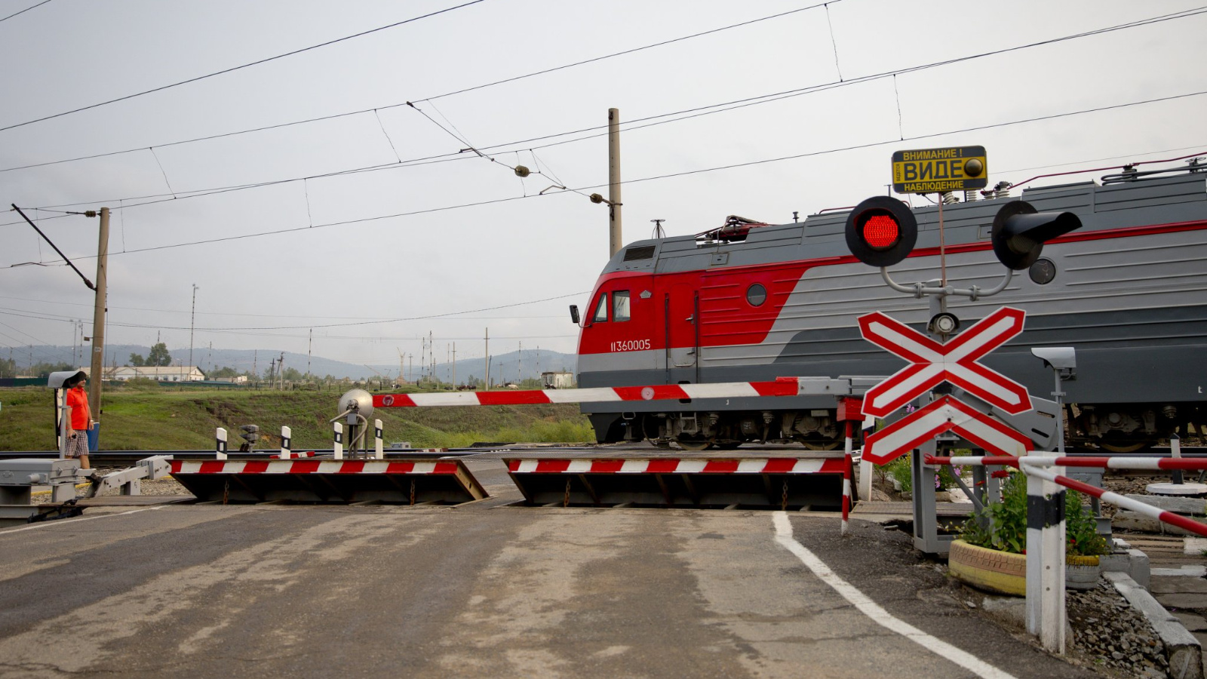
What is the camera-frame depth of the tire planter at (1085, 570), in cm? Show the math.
Edge pixels: (1082, 555), (1082, 590)
Physical size across the view ≈ 20.7 cm
Size in pixels = 590 - 555 = 35 px
Focal length ≈ 880 px
Depth = focal length · physical size / size in pixels = 880 · 20.7 / 35 = 520.5 cm
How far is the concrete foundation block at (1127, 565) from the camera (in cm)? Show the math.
Edge pixels: (1100, 556), (1150, 573)
Physical size across the view ≈ 36.3 cm
Size in pixels = √((1150 - 1100)² + (573 - 556)²) = 53 px
Depth = focal length · physical size / size in pixels = 880 · 36.3 / 53 = 602.7 cm
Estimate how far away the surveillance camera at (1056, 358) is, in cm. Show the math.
Edge pixels: (1031, 353), (1075, 353)
Physical size across the view ≈ 37.6 cm
Size in pixels = 1075 - 1031 = 44 px
Depth = focal length · physical size / size in pixels = 880 · 37.6 / 44 = 752.0 cm
